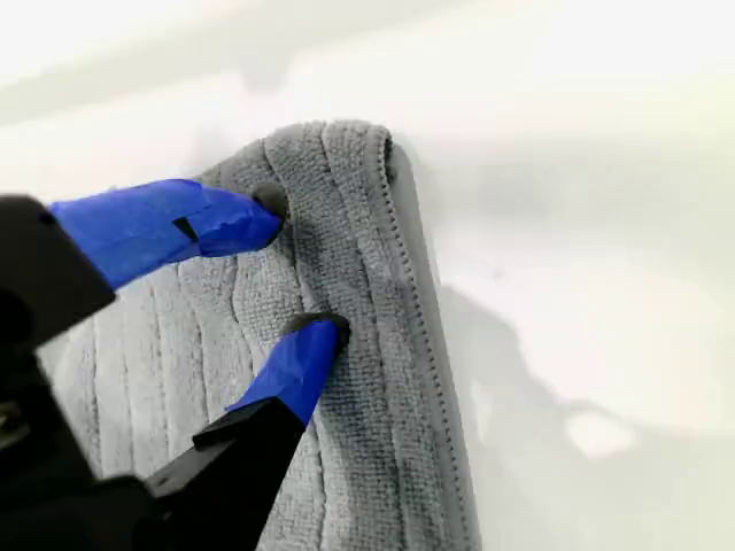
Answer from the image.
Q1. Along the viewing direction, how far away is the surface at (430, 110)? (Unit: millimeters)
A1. 113

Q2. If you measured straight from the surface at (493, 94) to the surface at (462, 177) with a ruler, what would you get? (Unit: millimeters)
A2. 17

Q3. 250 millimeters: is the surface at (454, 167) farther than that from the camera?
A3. no

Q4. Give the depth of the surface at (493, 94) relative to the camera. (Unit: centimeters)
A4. 11

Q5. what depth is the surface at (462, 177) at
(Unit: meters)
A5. 0.11

